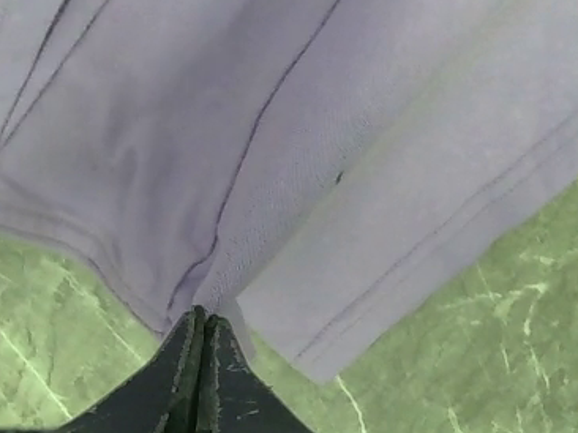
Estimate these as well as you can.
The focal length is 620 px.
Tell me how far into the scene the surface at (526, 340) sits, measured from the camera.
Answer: 26.7 centimetres
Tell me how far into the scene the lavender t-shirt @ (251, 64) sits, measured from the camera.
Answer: 20.3 centimetres
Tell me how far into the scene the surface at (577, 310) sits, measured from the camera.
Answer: 26.6 centimetres
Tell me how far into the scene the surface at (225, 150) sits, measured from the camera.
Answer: 21.1 centimetres
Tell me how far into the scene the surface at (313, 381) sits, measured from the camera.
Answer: 25.3 centimetres
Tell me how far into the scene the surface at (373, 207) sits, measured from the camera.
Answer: 23.0 centimetres
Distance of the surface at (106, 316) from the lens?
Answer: 22.6 centimetres
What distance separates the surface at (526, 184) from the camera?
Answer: 23.9 centimetres
